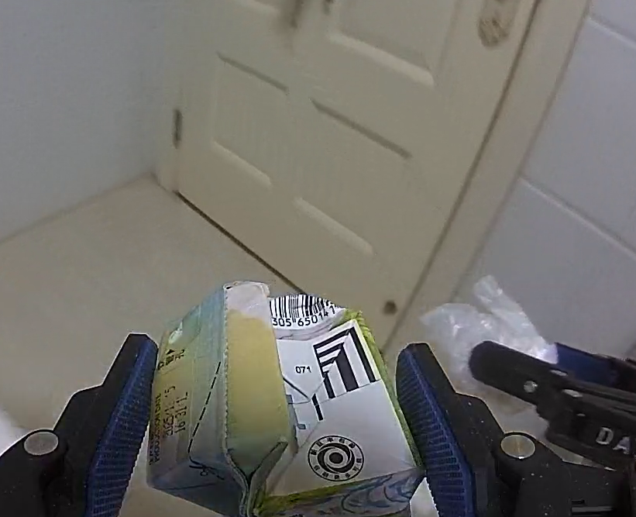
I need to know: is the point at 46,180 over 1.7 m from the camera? nope
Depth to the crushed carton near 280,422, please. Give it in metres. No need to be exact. around 0.09 m
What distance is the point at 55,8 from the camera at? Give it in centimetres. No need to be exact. around 67 cm
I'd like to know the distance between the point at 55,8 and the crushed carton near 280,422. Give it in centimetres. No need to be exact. around 87 cm
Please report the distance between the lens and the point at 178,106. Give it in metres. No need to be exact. around 0.95 m
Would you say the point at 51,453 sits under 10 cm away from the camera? yep
